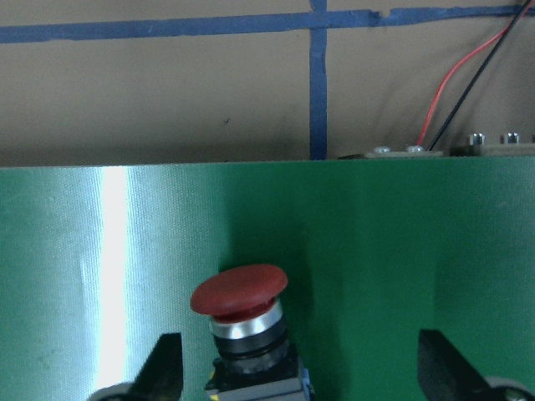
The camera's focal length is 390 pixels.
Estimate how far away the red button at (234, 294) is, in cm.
15.6
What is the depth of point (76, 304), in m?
0.179
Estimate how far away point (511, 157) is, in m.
0.163
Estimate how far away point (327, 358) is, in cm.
17.6
